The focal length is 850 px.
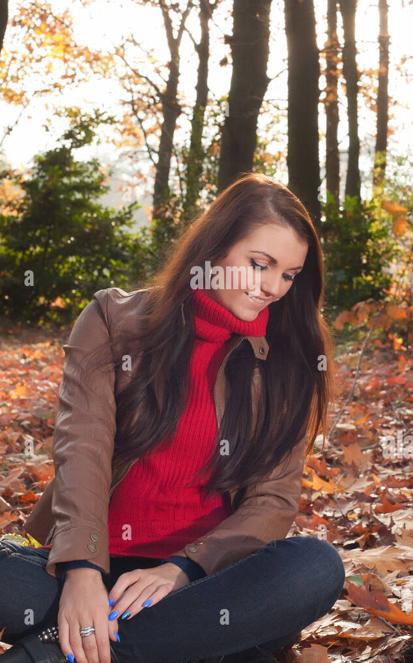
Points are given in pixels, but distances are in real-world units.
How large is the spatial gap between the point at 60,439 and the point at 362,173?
19.3 meters

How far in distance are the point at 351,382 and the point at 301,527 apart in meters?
3.82

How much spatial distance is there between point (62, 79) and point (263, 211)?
22760mm

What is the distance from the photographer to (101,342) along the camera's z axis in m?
2.49

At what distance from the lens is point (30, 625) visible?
7.39 feet

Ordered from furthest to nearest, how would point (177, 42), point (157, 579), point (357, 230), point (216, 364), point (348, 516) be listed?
point (177, 42) → point (357, 230) → point (348, 516) → point (216, 364) → point (157, 579)

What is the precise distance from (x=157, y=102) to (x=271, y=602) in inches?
692

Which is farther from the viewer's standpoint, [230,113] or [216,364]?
[230,113]

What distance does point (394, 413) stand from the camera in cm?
592

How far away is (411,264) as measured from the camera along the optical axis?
10.1 meters

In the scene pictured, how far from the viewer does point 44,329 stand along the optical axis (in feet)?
46.5

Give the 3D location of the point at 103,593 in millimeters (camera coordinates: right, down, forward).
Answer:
(-252, 645, 2110)

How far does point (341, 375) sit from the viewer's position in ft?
25.9

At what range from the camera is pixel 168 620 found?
2.20 meters

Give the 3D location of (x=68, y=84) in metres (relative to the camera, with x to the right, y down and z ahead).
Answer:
(-3.92, -7.02, 24.01)

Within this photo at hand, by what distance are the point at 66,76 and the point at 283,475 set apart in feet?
75.1

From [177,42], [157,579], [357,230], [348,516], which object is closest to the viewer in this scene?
[157,579]

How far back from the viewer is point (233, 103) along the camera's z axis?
31.0ft

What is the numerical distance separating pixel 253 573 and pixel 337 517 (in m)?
1.69

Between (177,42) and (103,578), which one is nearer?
(103,578)

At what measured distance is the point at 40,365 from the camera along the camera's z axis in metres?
9.64

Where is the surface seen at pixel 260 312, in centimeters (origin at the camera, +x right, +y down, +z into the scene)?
(16, -6, 258)

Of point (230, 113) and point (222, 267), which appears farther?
point (230, 113)
